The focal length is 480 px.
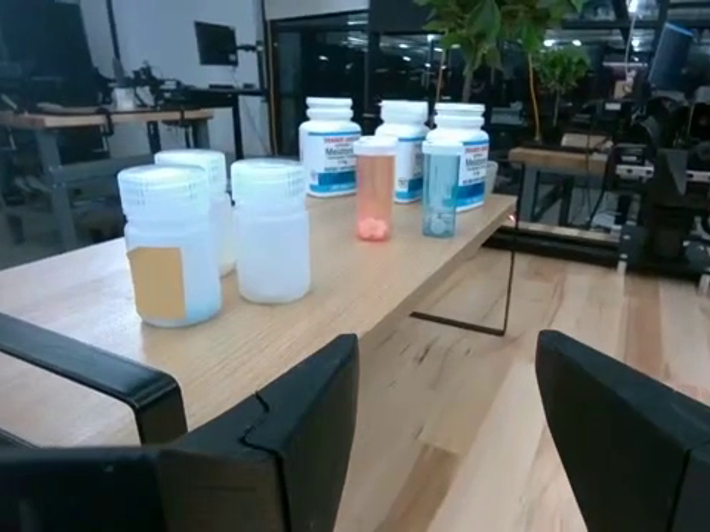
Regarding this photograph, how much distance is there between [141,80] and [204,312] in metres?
3.42

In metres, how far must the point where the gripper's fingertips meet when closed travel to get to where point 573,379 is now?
0.03

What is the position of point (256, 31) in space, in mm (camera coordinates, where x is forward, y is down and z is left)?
(3914, -1865, 772)

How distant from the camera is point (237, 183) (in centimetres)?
20.3

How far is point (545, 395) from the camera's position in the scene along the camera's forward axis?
0.10 meters

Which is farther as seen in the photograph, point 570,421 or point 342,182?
point 342,182

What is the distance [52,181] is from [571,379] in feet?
10.41

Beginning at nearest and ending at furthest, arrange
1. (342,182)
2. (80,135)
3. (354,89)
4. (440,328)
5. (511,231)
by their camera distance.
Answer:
(440,328) < (342,182) < (511,231) < (80,135) < (354,89)

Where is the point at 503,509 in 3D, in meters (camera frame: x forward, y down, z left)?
(0.285, 0.151, -0.092)

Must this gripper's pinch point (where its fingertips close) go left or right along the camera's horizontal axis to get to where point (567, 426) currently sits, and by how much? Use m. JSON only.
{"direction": "right", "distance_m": 0.018}

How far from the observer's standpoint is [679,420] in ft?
0.20

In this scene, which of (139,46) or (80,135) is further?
(139,46)

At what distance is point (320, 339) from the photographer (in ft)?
0.62

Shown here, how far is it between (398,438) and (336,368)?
28.7 cm

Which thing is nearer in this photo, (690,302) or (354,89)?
(690,302)

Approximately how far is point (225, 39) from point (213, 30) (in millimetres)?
114

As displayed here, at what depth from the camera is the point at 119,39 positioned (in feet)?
12.30

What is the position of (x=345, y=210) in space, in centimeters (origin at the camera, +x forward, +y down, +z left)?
(38.6, -4.4, 0.7)

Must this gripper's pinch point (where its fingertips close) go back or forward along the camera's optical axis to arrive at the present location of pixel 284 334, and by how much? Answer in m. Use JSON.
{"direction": "forward", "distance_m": 0.086}

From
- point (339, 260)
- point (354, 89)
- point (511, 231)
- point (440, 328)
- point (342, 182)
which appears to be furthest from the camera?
point (354, 89)

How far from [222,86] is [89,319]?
13.133 feet

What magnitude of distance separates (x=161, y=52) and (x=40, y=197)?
1.44 m

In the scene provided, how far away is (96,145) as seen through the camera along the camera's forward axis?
3.13 m

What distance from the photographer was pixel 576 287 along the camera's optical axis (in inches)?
23.95

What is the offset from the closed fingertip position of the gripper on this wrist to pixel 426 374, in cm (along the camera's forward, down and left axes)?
(31.8, 7.7, -4.4)

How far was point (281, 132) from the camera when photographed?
159.96 inches

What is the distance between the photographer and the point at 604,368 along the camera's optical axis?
79 millimetres
